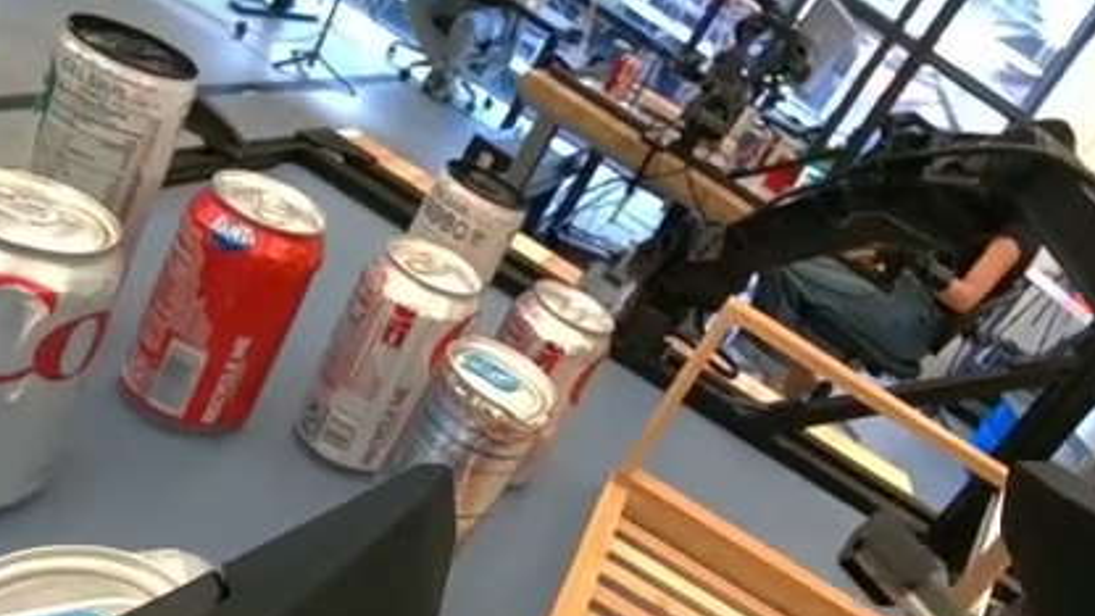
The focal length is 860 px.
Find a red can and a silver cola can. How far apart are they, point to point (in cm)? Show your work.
Red can: pixel (240, 264), depth ≈ 37.9 cm
Silver cola can: pixel (6, 261), depth ≈ 28.4 cm
Offset in the image plane ≈ 3.5 cm
Depth offset = 37.9 - 28.4 = 9.5 cm
Straight-line distance = √(offset in the image plane² + depth offset²) = √(3.5² + 9.5²) = 10.1 cm
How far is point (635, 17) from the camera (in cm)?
367.8
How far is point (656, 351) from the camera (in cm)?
79.5
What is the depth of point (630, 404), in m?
0.741
